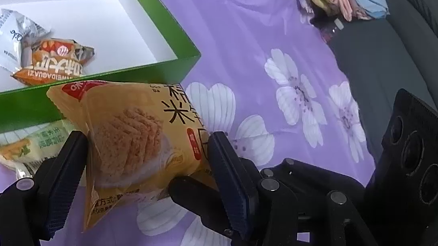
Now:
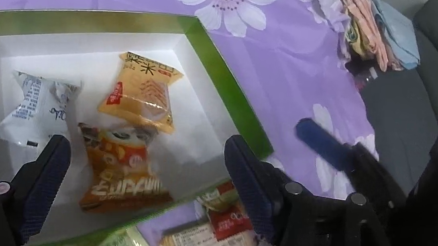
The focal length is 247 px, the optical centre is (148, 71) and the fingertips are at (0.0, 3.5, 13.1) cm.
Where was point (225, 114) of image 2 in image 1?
[163, 42]
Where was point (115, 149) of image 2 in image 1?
[48, 44]
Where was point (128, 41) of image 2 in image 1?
out of view
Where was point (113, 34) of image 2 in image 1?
out of view
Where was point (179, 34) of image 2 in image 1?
out of view
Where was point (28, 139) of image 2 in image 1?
out of view
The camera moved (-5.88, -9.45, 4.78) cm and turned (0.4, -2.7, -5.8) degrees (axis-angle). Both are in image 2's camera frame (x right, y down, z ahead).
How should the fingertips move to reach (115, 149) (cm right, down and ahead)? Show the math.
Match in image 1: (48, 44)
Lens distortion: small
Corrected for the turn = (48, 44) rotated by (-0.4, 2.7, 5.8) degrees = (64, 37)
Parallax in y = 37 - 149 = -112 px
Pixels from centre = 37 - 71 = -34 px
Depth = (focal length * move down - pixels from centre * move ahead) / parallax = (247 * (-9.45) - (-34) * 4.78) / (-112) = (-2334.15 - (-162.52)) / (-112) = -2171.63 / (-112) = 19.4 cm
Right of the camera: about -2.8 cm
Down from the camera: about 6.4 cm
Offset = (right, down, depth) - fingertips = (-2.8, 6.4, 19.4) - (0.0, 3.5, 13.1) = (-2.8, 2.9, 6.3) cm
Would the fingertips close on that exact spot? no
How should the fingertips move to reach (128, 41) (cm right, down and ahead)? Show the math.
Match in image 1: out of view, so can't triangulate
Depth by eye: about 30.6 cm
Right of the camera = (x - centre x) * depth / focal length = (128 - 148) * 30.6 / 247 = -2.5 cm
Down from the camera = (y - centre y) * depth / focal length = (41 - 71) * 30.6 / 247 = -3.7 cm
Offset = (right, down, depth) - fingertips = (-2.5, -3.7, 30.6) - (0.0, 3.5, 13.1) = (-2.5, -7.2, 17.5) cm
Would the fingertips close on that exact spot? no
